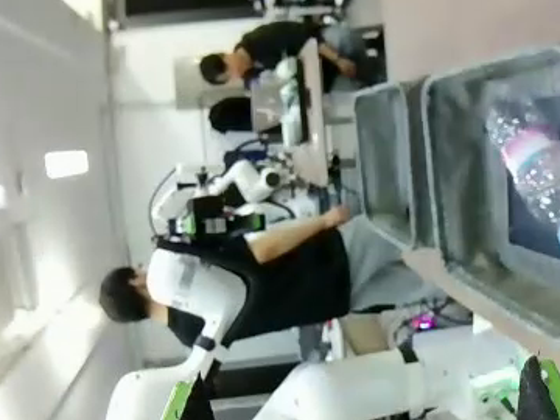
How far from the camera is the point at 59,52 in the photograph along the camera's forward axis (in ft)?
15.044

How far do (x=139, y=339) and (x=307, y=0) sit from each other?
367.0cm

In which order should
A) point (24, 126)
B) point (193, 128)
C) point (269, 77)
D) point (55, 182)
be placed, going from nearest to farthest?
point (269, 77), point (24, 126), point (55, 182), point (193, 128)

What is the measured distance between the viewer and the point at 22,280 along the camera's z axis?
3.210 meters

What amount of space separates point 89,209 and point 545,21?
4.881 m

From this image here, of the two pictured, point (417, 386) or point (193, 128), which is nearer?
point (417, 386)

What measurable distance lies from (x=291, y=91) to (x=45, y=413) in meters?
2.324

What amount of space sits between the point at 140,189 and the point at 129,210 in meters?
0.261

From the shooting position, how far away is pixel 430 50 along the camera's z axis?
79.6cm

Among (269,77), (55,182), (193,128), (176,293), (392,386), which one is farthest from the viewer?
(193,128)

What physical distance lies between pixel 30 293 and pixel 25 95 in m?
1.413

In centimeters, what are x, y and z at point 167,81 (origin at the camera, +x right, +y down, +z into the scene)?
(-122.8, -137.6, 597.3)

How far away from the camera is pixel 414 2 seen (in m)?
0.835

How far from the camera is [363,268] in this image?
2.007m

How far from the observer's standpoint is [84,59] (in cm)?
530.7

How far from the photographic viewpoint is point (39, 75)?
13.314ft

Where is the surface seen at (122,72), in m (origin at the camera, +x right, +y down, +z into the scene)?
(-1.740, -1.497, 5.967)

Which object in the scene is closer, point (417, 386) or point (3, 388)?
point (417, 386)

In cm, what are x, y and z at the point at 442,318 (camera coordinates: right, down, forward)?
(75.5, 50.6, 255.8)

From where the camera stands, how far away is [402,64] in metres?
0.936

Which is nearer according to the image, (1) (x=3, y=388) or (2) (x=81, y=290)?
(1) (x=3, y=388)

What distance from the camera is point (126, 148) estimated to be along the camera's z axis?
5.995 m

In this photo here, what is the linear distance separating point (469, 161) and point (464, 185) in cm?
2.9
